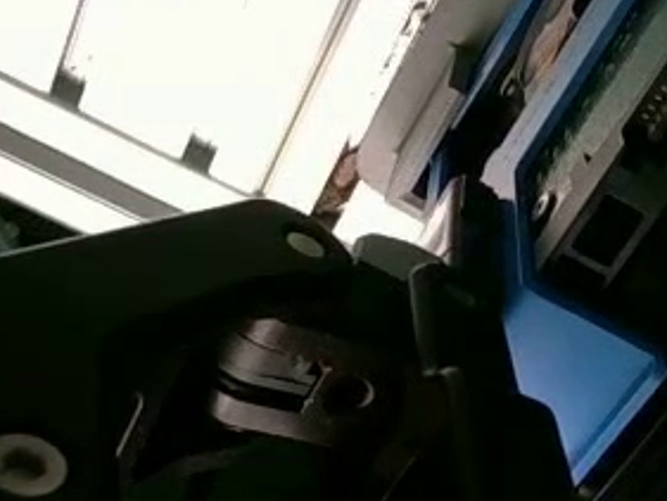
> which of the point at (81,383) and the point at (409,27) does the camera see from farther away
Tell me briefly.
The point at (409,27), I'd say.
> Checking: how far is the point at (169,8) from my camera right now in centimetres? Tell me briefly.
The camera is 26.7 cm from the point at (169,8).
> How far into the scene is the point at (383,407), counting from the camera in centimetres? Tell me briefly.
Maybe 11.0 cm.
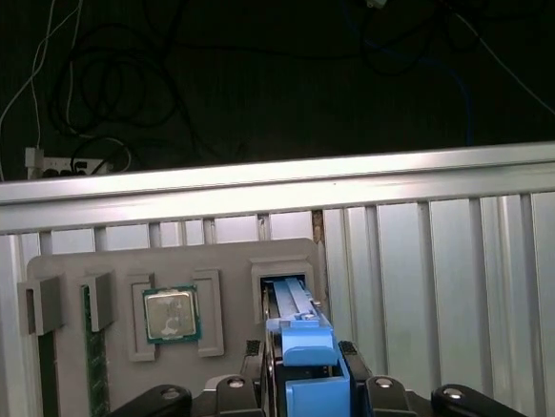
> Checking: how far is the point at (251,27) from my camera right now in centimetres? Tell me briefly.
The camera is 109.7 cm from the point at (251,27).
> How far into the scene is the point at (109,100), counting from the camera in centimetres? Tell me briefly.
Maybe 110.2 cm.
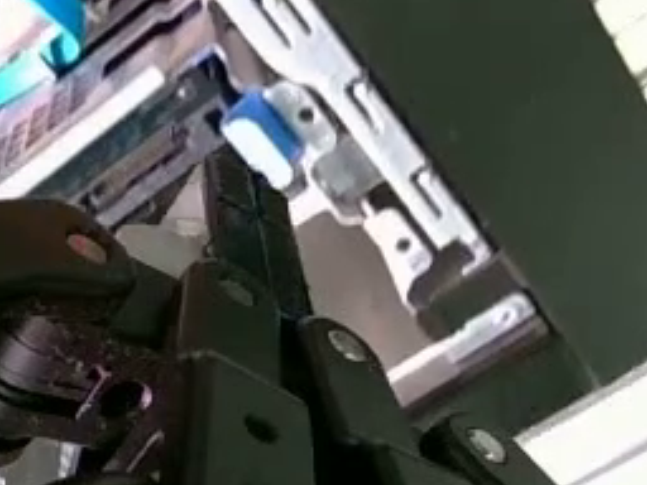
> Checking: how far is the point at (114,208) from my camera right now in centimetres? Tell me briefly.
The camera is 20.3 cm from the point at (114,208).
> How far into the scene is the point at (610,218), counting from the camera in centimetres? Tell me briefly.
Maybe 20.0 cm.
